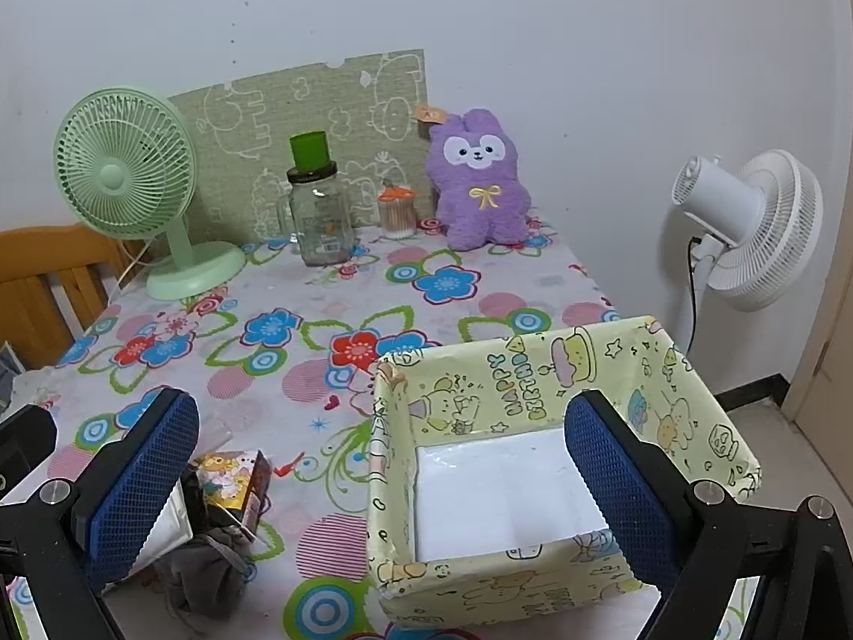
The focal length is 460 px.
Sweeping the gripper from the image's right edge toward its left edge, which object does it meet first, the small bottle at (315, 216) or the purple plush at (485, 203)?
the purple plush
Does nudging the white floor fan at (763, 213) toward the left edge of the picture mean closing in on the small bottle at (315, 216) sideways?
yes
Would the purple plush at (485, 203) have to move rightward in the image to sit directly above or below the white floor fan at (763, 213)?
yes
